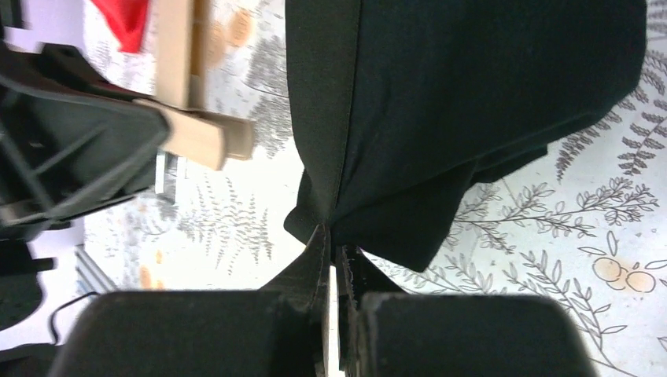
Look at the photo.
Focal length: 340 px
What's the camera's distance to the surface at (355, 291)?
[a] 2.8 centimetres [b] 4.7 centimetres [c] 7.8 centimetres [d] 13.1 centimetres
c
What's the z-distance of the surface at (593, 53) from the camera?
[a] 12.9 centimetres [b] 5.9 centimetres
a
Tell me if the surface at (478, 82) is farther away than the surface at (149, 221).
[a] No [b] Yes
a
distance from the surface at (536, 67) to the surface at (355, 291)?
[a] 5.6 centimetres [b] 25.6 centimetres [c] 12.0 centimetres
c
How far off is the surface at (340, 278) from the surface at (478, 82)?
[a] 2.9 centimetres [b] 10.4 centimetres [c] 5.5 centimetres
b
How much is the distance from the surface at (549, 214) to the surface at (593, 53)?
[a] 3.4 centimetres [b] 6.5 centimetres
b
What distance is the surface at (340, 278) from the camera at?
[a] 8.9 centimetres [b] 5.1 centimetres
a
